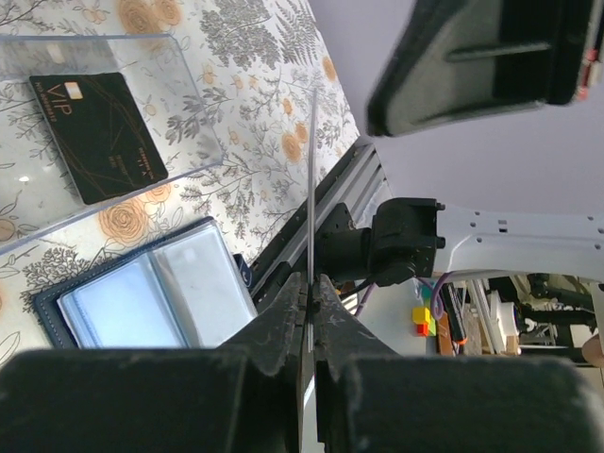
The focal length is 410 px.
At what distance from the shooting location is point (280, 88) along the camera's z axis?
51.8cm

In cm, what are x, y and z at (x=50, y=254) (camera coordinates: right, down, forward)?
(-15.5, 1.7, 25.3)

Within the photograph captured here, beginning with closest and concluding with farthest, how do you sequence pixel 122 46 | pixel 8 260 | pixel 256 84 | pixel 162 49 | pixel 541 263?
pixel 8 260 → pixel 122 46 → pixel 162 49 → pixel 541 263 → pixel 256 84

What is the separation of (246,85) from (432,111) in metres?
0.35

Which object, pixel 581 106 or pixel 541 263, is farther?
pixel 581 106

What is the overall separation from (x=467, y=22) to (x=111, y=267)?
0.25 metres

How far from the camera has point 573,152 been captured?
631 millimetres

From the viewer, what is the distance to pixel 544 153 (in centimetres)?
64.8

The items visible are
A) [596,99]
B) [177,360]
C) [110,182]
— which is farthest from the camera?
[596,99]

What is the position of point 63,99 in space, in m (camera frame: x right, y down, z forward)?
(-0.157, -0.083, 0.270)

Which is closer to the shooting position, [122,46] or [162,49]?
[122,46]

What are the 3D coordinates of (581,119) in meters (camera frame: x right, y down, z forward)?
(0.428, -0.164, 0.604)

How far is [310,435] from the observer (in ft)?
1.39

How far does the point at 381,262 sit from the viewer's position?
17.33 inches

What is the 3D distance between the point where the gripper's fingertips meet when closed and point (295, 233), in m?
0.34

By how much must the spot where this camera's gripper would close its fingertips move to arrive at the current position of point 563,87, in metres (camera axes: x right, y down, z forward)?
(0.104, -0.077, 0.012)

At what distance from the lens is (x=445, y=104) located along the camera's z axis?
15.3 centimetres

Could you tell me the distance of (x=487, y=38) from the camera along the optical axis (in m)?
0.15

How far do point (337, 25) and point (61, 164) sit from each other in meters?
0.53

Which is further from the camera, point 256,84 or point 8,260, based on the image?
point 256,84

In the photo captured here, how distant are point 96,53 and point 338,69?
1.536 ft

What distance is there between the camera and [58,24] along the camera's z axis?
28.5 centimetres

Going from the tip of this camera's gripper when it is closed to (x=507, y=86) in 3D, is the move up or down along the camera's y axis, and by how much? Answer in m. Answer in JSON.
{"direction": "up", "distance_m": 0.079}

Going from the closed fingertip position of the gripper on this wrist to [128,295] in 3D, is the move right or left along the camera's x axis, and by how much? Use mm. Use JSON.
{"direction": "left", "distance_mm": 121}

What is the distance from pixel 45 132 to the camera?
0.865ft

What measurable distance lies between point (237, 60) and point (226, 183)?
0.493 feet

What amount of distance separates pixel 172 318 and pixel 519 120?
0.60 meters
